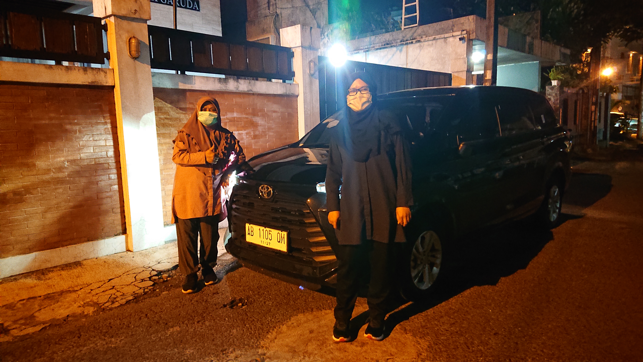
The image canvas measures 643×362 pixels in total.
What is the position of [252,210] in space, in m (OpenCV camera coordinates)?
(-0.59, 0.25, 3.71)

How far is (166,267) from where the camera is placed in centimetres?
486

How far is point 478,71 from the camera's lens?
17844mm

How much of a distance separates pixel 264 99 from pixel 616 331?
5390 millimetres

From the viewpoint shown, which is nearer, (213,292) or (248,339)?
(248,339)

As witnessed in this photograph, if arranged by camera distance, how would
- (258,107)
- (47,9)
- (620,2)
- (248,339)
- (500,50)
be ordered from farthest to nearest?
1. (620,2)
2. (500,50)
3. (258,107)
4. (47,9)
5. (248,339)

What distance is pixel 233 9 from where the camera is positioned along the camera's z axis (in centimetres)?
1302

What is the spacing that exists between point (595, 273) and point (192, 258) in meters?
3.99

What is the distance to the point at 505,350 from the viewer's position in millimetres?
2975

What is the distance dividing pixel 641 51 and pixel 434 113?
1858 inches

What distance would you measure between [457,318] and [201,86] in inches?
177

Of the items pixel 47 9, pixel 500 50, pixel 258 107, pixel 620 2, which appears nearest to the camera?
pixel 47 9

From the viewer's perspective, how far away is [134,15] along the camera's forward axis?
5.31m

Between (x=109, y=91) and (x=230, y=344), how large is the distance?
365 centimetres

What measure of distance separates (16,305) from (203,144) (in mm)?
2249

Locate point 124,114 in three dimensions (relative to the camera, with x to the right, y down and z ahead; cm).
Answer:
(-238, -80, 525)

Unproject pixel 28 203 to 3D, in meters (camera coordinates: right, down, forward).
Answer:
(-3.18, 0.24, 4.72)

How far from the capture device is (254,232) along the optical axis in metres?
3.70

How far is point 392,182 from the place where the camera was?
2.96 metres

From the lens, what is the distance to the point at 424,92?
461 centimetres

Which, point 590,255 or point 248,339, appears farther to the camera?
point 590,255

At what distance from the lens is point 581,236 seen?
18.4ft
